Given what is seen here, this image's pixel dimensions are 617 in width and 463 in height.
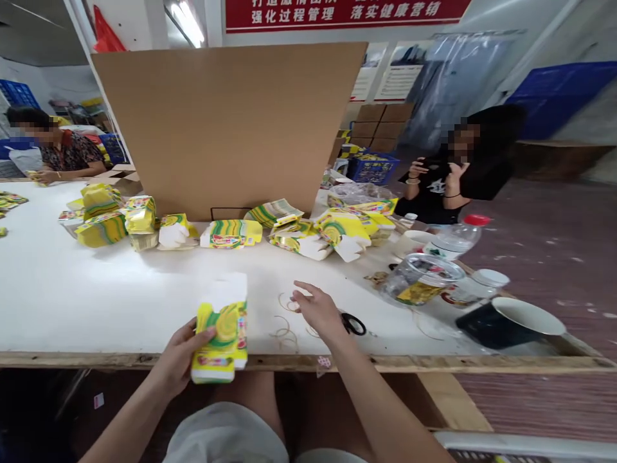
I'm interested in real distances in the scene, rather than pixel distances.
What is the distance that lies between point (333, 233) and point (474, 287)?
0.29 meters

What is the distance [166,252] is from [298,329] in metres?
0.43

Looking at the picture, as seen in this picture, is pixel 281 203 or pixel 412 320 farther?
pixel 281 203

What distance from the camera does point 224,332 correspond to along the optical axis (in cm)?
27.7

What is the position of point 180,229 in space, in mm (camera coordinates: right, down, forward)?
(-372, -6, 516)

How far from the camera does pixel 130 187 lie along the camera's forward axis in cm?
77.2

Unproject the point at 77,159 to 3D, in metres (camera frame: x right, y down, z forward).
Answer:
(-1.463, -0.646, 0.864)

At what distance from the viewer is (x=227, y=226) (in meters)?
0.60

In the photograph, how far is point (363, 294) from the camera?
1.845 ft

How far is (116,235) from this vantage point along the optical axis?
49.4cm

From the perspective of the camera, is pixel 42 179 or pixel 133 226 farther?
pixel 42 179

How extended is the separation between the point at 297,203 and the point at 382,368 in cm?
56.3

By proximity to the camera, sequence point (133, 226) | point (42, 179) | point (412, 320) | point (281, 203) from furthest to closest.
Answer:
point (42, 179) > point (281, 203) > point (412, 320) > point (133, 226)

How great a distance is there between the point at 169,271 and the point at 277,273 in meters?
0.30

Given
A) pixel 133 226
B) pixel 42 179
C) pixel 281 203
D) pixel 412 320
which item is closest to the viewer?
pixel 133 226

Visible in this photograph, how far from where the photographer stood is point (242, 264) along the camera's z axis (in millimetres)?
540

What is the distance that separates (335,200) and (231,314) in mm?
736

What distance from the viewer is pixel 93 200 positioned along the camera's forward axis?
463 mm

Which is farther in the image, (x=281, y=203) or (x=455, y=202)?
(x=455, y=202)

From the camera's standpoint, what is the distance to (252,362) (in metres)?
0.33

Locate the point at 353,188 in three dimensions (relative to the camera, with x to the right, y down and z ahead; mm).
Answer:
(164, -231, 937)

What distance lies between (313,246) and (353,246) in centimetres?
9.9

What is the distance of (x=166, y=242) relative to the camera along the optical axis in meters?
0.49
